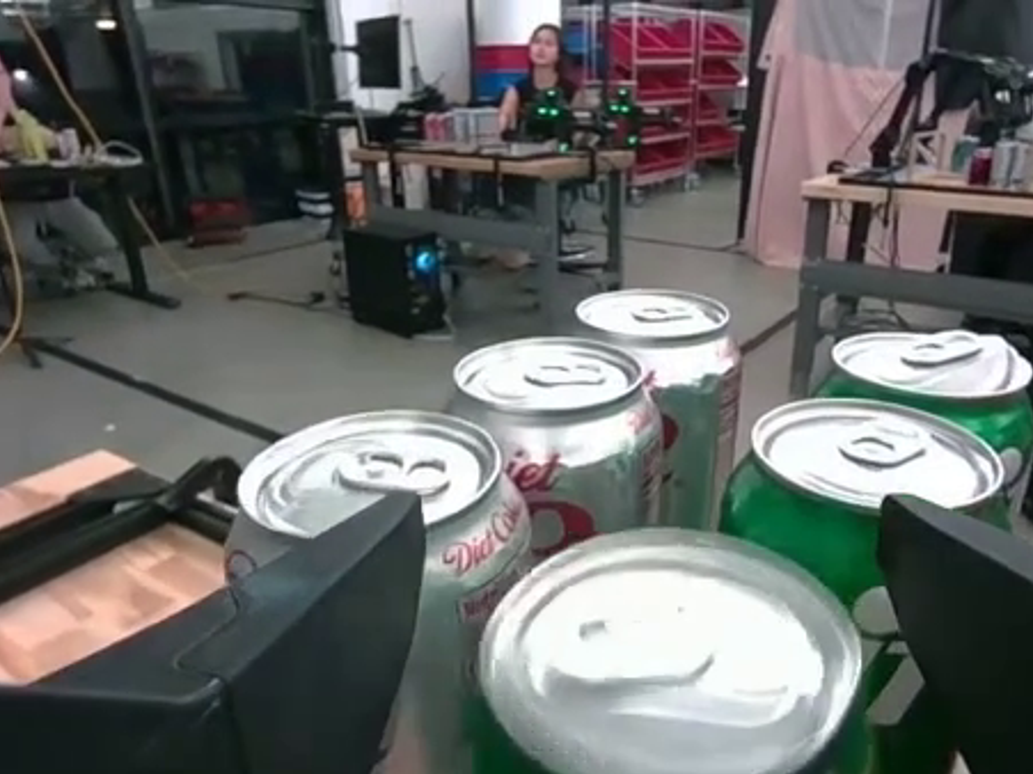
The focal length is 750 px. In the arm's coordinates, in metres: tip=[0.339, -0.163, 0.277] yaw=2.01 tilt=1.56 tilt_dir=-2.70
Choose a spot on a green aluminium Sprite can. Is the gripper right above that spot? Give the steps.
Green aluminium Sprite can: at (674, 667)
Where the gripper would land: (671, 619)
Gap right in the picture: about 0.000 m
Gap up in the picture: about -0.010 m
Picture right, in the arm's axes = (cos(yaw), sin(yaw)) = (cos(2.01), sin(2.01)) = (-0.425, 0.905)
Picture up, in the arm's axes = (-sin(yaw), cos(yaw)) = (-0.905, -0.425)
Move = gap right * picture right + gap up * picture up = 0.000 * (-0.425, 0.905) + (-0.010) * (-0.905, -0.425) = (0.009, 0.004) m
New position = tip + move = (0.339, -0.163) + (0.009, 0.004) = (0.348, -0.159) m
Length of the move = sqrt(0.009^2 + 0.004^2) = 0.010 m
Lined up (within 0.02 m)? 0.010 < 0.02, so yes
